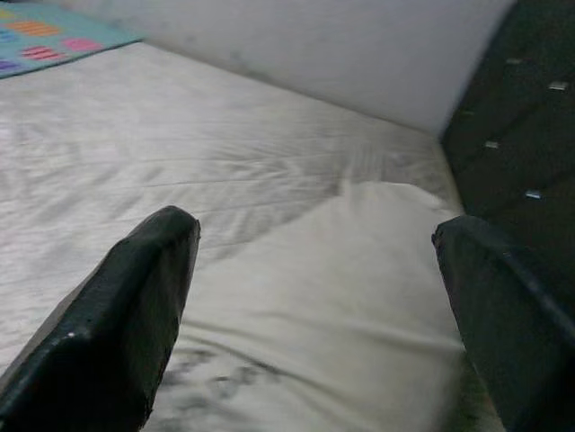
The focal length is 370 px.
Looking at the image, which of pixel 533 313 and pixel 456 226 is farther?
pixel 456 226

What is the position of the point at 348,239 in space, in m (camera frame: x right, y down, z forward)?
(0.081, 0.038, 0.505)

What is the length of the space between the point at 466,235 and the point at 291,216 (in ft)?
2.322

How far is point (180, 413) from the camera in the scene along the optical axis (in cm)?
35.8

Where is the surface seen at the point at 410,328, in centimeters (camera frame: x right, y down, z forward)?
(13.5, 13.0, 41.0)

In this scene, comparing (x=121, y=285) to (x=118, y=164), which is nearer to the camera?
(x=121, y=285)

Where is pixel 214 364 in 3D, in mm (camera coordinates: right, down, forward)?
(-74, 150, 364)

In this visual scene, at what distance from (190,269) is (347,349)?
0.313 metres

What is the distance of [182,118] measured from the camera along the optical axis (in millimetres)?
1025

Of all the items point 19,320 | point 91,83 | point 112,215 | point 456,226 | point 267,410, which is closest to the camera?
point 456,226

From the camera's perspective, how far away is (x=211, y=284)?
1.426 ft

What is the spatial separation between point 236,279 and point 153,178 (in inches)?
16.85

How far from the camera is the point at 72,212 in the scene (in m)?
0.638

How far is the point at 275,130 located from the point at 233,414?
883mm

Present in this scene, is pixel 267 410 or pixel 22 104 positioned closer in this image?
pixel 267 410

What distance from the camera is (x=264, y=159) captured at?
955mm

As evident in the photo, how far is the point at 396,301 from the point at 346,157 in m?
0.710

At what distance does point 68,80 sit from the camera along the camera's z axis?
1042 millimetres

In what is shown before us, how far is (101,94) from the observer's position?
1018 millimetres

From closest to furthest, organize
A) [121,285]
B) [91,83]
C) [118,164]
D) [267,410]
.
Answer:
[121,285], [267,410], [118,164], [91,83]

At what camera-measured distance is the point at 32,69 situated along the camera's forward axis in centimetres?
104.0

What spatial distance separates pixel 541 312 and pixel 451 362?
1.318 ft

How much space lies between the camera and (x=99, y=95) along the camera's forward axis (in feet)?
3.315
